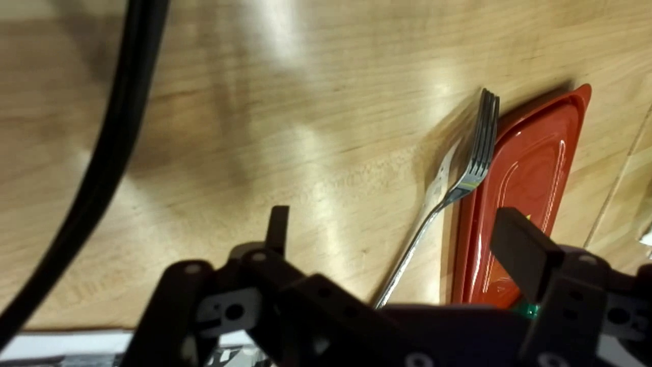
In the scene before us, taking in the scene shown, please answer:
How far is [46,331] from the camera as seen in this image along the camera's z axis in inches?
6.19

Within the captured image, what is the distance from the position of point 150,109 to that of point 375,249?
6.44 inches

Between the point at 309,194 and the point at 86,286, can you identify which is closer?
the point at 86,286

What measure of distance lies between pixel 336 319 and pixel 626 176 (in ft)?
1.594

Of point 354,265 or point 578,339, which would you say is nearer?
point 578,339

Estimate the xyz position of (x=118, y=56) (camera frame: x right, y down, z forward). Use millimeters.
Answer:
(-70, -43, 125)

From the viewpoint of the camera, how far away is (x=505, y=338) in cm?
8.6

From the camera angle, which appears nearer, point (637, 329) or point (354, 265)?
point (637, 329)

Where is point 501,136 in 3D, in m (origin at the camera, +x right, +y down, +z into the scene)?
(0.109, -0.030, 0.234)

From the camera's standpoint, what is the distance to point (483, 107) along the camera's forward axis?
0.221 metres

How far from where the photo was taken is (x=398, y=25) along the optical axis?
0.579 ft

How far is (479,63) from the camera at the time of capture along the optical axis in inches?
8.52

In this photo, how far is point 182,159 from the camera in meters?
0.153

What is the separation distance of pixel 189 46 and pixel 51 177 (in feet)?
0.219

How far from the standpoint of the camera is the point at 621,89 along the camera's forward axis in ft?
1.068

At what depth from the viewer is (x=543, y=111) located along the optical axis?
25.6cm

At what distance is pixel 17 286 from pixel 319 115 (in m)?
0.139

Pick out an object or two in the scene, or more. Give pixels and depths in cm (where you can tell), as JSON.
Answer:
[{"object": "black cable", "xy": [116, 122]}, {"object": "silver fork", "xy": [471, 176], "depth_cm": 22.0}]
